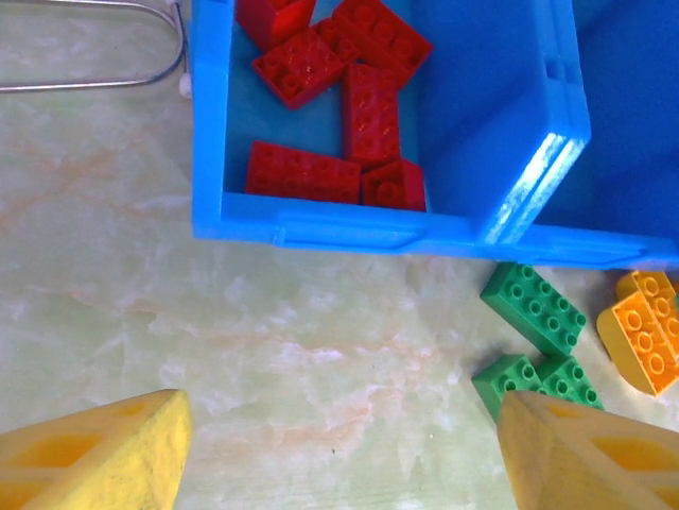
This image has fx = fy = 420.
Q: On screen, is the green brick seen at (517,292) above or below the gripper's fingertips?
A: Above.
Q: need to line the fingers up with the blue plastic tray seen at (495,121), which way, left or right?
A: Right.
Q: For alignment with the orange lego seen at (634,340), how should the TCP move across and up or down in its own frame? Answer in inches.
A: Right: 8 in; down: 5 in.
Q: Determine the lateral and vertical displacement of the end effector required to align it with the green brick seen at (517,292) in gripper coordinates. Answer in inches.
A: Right: 4 in; down: 3 in.
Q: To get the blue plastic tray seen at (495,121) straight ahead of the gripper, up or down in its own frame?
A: Up.
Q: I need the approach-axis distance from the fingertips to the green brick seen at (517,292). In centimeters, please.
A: 15 cm.
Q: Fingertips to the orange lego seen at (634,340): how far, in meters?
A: 0.28 m.
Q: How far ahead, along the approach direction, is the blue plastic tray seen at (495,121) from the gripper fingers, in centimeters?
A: 15 cm.
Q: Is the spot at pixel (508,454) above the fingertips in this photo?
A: No.
